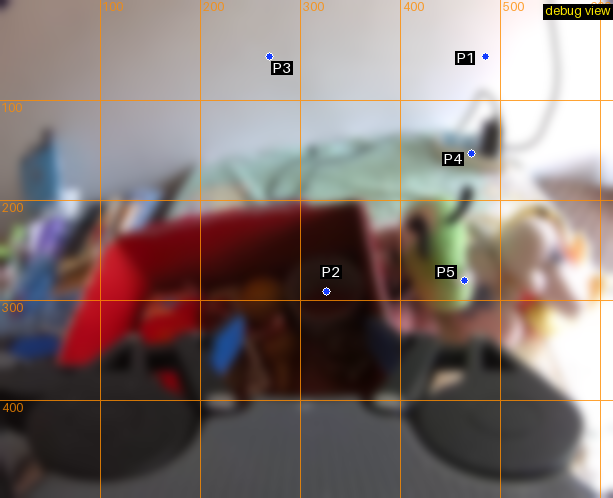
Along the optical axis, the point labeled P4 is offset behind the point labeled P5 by 24 centimetres.
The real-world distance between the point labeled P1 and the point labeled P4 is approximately 25 centimetres.
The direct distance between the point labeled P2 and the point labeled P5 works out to 15 centimetres.
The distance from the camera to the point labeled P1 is 39 centimetres.
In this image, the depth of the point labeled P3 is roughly 43 centimetres.
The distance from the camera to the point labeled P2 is 30 centimetres.
